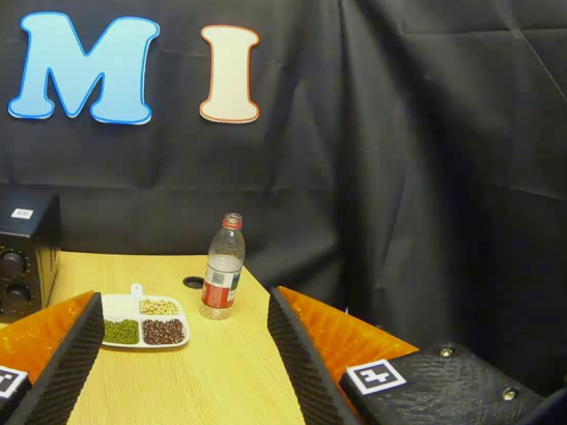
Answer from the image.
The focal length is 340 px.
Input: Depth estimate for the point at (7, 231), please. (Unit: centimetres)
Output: Around 30.5 cm.
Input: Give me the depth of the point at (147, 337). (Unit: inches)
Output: 16.3 in.
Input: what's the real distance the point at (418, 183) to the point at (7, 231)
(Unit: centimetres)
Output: approx 81.6 cm
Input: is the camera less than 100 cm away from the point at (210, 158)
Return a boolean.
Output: true
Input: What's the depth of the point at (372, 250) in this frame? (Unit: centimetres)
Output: 83.1 cm from the camera.
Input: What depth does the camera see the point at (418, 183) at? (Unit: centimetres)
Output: That's 77.0 cm.
